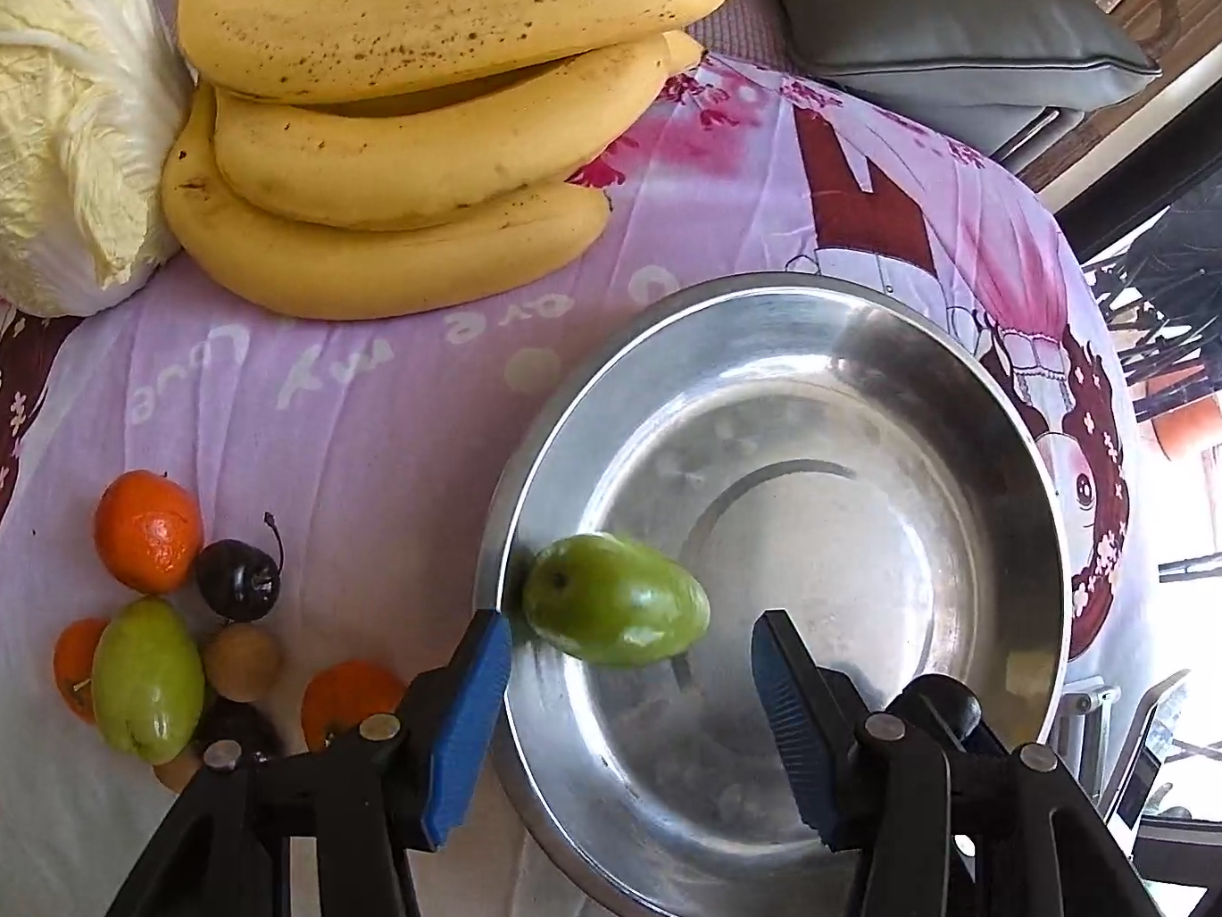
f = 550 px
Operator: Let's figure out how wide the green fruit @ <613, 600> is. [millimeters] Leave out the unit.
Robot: 34
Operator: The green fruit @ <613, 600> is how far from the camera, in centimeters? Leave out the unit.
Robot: 13.3
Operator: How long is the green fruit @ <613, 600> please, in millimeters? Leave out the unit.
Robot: 52
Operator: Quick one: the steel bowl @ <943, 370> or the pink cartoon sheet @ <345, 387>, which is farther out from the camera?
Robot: steel bowl
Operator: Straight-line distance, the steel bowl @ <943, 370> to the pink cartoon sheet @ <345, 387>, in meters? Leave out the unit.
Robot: 0.219
